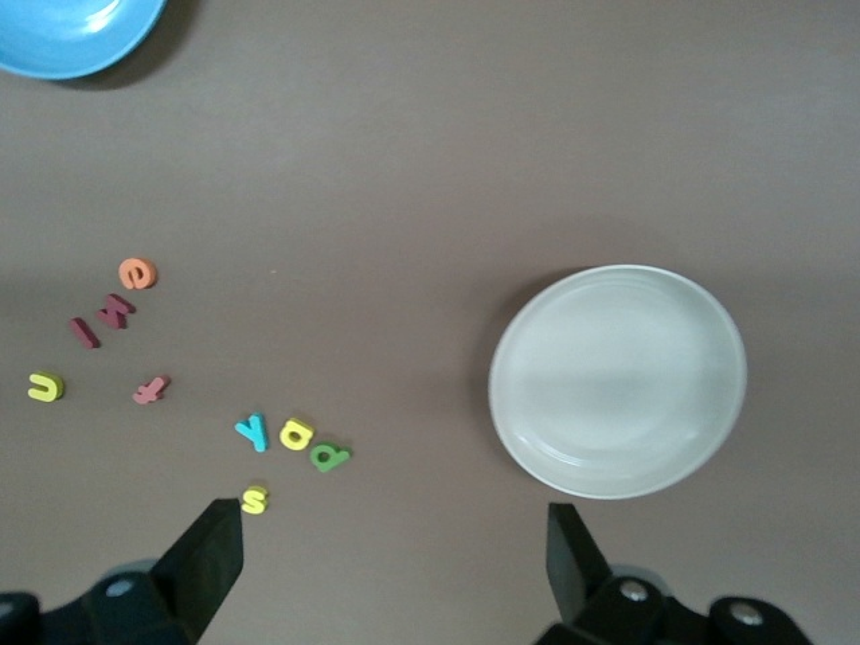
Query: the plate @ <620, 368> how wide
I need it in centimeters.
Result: 20.0 centimeters
